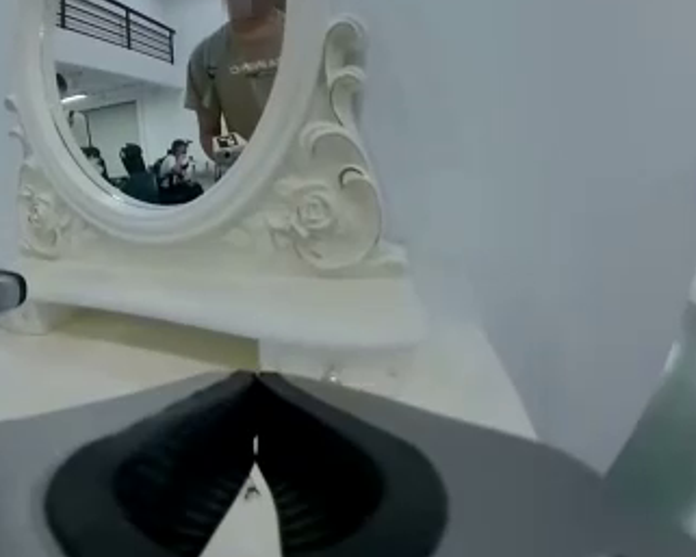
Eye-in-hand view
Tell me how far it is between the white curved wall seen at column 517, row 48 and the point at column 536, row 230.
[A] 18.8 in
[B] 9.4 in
[B]
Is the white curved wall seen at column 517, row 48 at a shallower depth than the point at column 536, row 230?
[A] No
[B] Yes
[B]
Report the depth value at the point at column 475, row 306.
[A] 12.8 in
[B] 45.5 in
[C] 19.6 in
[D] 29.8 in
[C]
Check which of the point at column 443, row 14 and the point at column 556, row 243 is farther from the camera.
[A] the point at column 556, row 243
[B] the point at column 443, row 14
[A]
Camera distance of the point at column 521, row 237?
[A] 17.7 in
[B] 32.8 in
[A]
